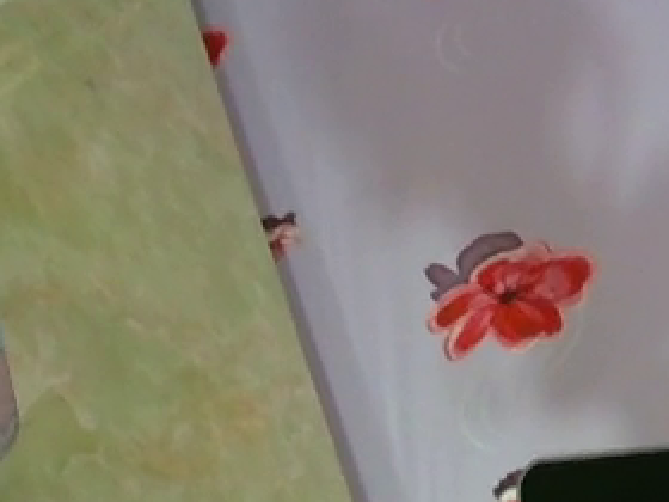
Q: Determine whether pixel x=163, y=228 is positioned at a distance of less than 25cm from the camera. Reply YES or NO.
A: NO
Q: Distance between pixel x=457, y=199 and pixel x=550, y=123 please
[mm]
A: 85mm
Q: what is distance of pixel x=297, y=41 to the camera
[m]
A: 0.773m
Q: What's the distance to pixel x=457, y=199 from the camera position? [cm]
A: 69.4cm
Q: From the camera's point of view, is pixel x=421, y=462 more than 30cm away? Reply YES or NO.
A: YES
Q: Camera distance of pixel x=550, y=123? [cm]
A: 68.3cm
